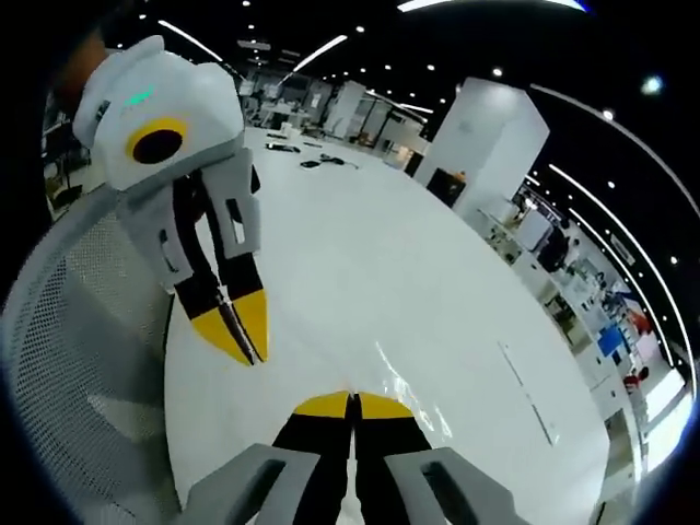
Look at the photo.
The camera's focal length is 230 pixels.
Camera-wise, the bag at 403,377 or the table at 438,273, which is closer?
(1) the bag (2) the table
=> 1
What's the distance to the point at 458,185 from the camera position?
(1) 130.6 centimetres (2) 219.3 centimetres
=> 2
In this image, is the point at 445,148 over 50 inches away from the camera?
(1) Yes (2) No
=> 1
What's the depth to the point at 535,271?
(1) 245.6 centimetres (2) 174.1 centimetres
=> 2
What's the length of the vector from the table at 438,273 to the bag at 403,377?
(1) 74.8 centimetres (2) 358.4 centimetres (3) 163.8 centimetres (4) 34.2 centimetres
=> 4
